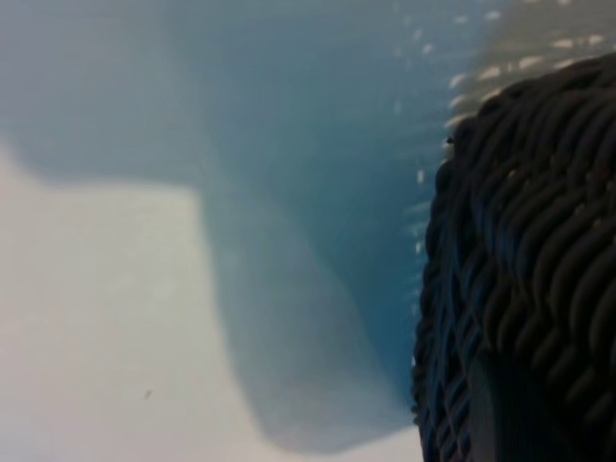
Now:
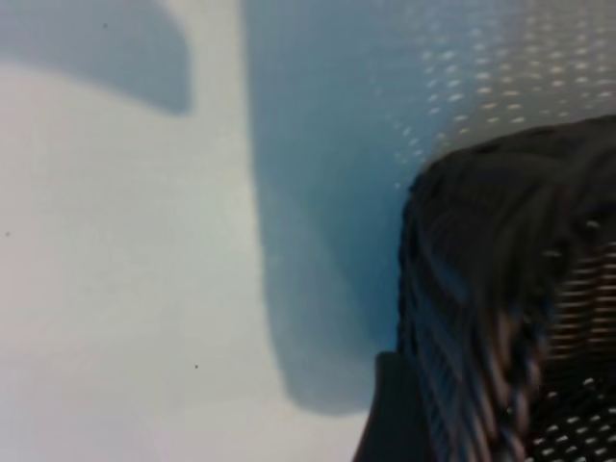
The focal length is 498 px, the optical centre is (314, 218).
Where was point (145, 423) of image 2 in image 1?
out of view
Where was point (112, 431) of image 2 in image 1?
out of view
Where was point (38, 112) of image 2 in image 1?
out of view
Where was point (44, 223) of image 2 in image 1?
out of view
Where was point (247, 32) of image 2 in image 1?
out of view
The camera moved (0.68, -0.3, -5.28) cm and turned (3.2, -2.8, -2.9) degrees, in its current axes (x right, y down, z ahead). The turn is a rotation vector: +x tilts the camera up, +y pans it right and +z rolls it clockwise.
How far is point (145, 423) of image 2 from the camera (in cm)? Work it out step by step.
Same point in image 1: out of view, so can't triangulate
Depth by eye ≈ 20.0 cm
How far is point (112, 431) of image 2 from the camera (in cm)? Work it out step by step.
Same point in image 1: out of view, so can't triangulate
Depth by eye ≈ 19.8 cm
